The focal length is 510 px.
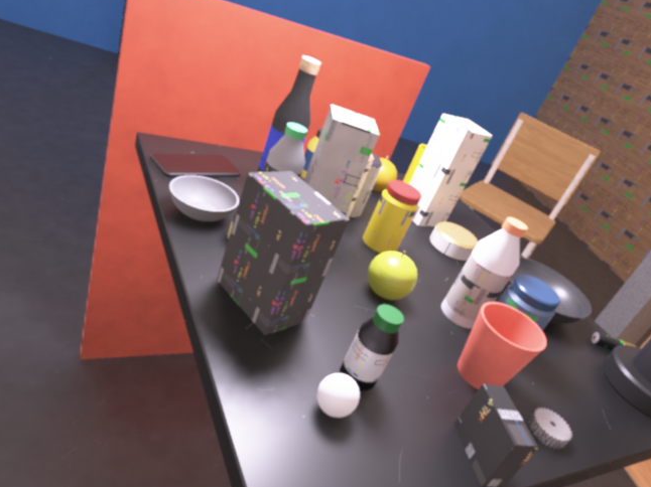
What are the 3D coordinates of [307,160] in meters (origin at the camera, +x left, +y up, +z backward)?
(0.034, 0.159, -0.976)

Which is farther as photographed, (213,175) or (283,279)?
(213,175)

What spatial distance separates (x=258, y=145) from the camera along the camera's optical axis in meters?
1.285

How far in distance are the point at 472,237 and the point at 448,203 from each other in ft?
0.299

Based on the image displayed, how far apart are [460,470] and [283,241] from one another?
0.296 metres

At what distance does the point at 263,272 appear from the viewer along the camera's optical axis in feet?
1.853

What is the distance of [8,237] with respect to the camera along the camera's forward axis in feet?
5.869

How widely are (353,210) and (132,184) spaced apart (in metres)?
0.603

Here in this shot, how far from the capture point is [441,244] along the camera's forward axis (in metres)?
0.912

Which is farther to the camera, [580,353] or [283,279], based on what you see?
[580,353]

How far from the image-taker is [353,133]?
694 mm

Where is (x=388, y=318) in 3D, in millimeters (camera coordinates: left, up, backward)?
(-65, -78, -521)

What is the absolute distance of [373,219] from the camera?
32.45 inches

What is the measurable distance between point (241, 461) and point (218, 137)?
928 millimetres

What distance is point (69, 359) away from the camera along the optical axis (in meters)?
1.453

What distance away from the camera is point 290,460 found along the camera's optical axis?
17.84 inches

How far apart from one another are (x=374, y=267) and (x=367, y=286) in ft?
0.148

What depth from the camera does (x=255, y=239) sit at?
0.567 metres

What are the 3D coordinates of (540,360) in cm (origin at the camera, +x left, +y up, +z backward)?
(-31.5, -17.2, -73.3)

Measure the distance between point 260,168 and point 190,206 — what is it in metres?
0.195
